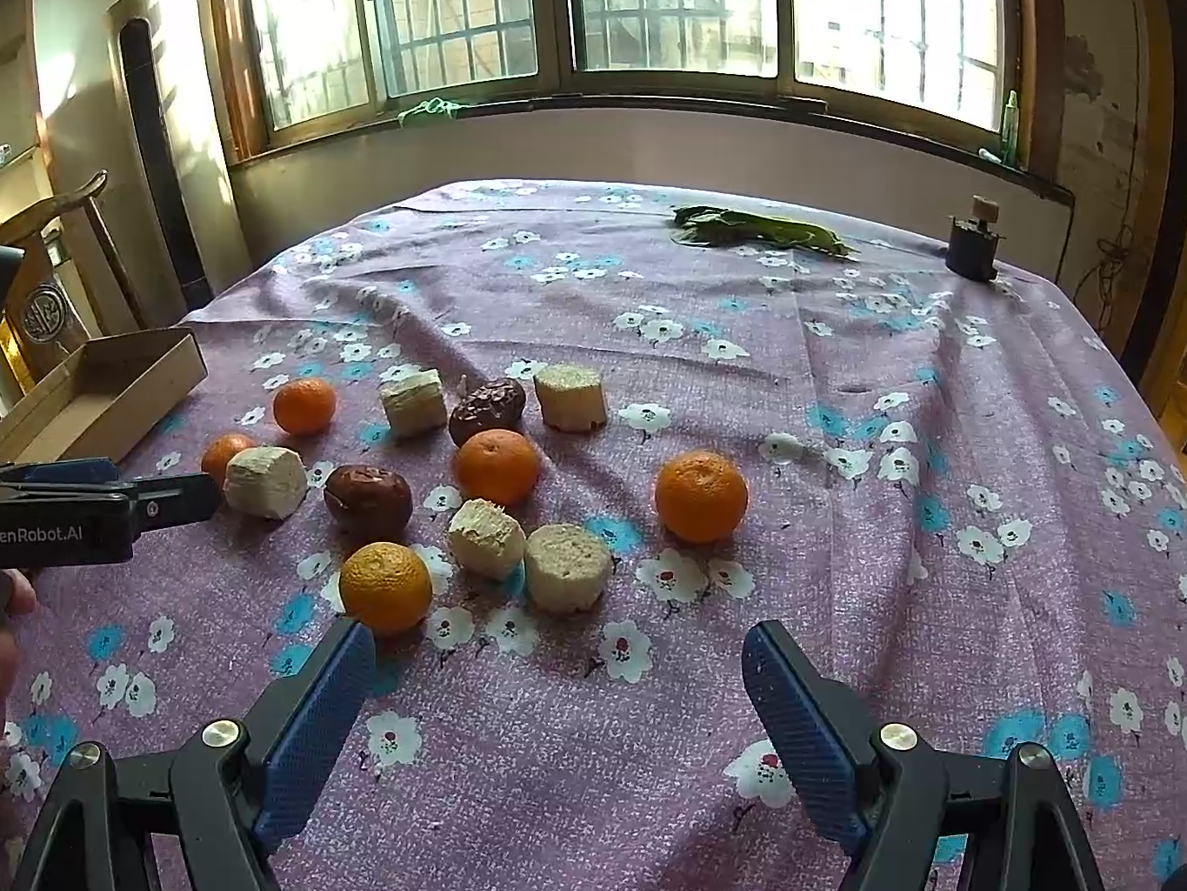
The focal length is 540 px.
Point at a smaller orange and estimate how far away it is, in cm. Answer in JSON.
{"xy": [499, 464], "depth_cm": 21.5}
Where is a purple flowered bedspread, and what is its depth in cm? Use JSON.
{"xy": [556, 810], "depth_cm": 13.4}
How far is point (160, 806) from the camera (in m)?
0.053
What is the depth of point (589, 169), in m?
1.236
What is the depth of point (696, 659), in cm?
16.7
